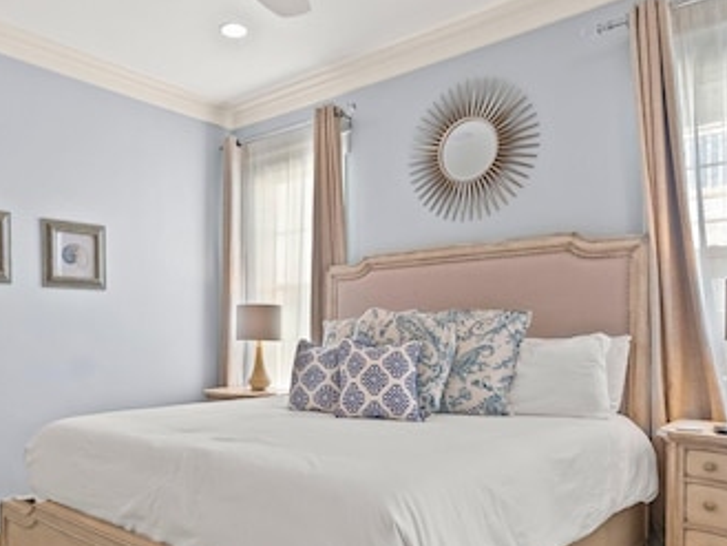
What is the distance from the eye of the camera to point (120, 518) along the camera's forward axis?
71.8 inches

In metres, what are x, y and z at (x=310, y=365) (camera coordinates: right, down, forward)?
(-0.25, 0.43, 2.80)

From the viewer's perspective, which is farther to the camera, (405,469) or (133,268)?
(133,268)

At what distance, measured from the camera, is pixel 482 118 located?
3583 mm

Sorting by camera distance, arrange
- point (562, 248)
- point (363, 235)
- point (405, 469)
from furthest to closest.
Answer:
point (363, 235)
point (562, 248)
point (405, 469)

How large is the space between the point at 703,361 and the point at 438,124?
6.16 ft

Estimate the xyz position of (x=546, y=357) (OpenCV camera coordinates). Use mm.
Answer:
(784, 378, 2753)

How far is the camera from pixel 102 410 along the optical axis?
382 cm

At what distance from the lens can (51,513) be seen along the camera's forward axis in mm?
2056

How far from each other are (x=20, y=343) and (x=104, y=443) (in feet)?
6.04

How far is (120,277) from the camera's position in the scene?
4.01m

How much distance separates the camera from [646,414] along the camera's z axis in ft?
9.21

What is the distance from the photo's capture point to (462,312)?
308 centimetres

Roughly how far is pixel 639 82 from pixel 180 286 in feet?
10.1

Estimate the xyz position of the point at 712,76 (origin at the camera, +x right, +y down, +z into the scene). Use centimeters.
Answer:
(148, -82, 293)

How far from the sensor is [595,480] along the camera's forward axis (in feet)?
7.11

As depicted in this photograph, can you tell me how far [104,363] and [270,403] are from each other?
152cm

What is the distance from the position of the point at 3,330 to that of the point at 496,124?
117 inches

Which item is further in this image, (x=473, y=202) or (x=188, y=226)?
(x=188, y=226)

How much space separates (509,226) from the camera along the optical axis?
3428 mm

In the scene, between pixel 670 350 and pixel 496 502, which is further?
pixel 670 350

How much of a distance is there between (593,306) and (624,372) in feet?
1.16

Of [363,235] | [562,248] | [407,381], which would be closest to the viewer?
[407,381]
